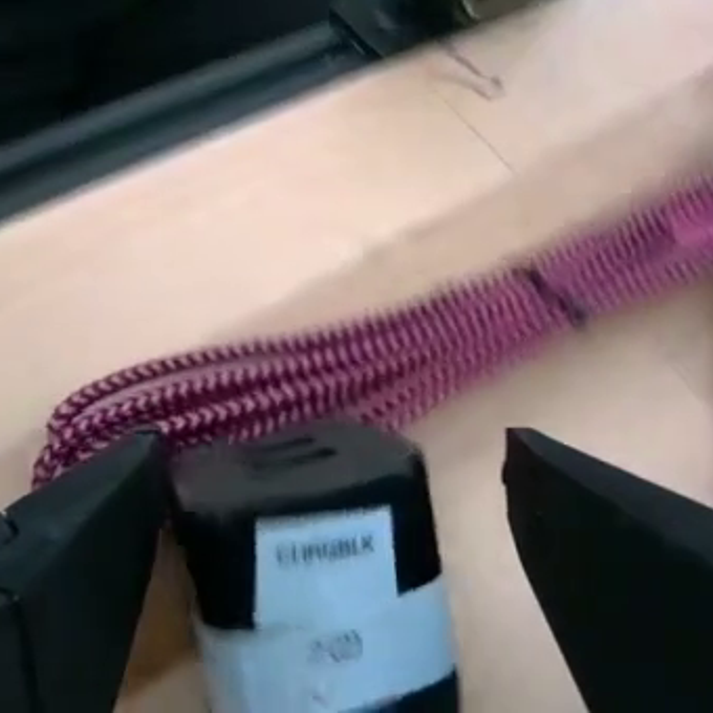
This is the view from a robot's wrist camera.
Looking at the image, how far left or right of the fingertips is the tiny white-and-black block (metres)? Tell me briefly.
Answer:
It comes to 0.004 meters to the left.
